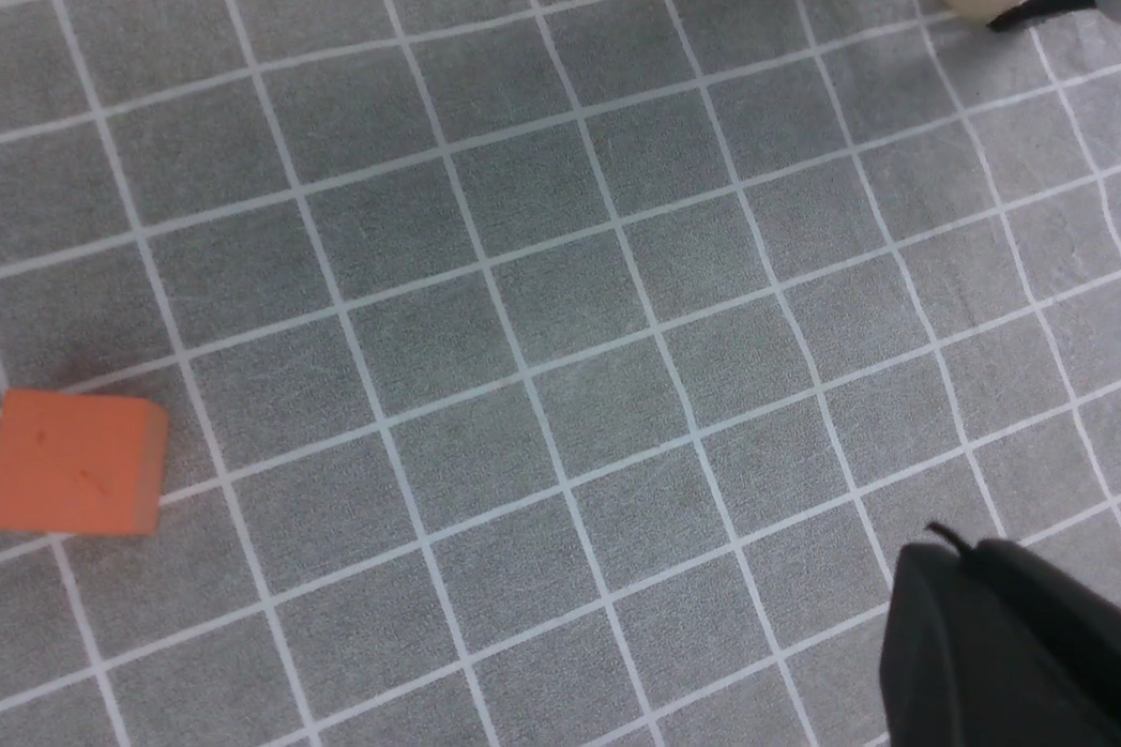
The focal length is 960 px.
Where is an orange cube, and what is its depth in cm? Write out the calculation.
Position in the image: (75, 483)
Edges: (72, 532), (82, 395)
Size in pixels = sqrt((82 - 72)^2 + (532 - 395)^2) = 137 px
True size ≈ 3.5 cm
Depth = focal length * true size / size in pixels = 960 * 3.5 / 137 = 24.5 cm
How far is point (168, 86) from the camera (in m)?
0.303
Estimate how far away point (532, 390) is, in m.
0.317
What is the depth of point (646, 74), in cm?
34.2
